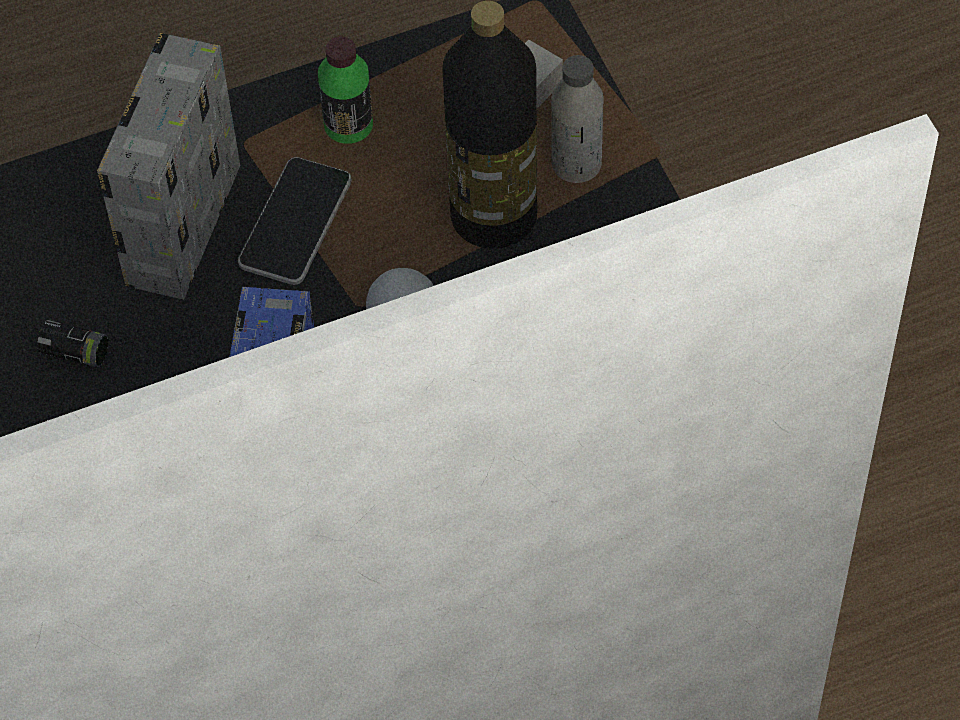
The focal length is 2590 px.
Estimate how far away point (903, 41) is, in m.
3.86
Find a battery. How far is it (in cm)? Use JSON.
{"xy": [72, 343], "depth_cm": 251.4}
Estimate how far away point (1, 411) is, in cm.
251.1
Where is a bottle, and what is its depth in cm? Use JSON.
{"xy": [491, 131], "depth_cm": 243.7}
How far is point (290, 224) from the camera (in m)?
2.61
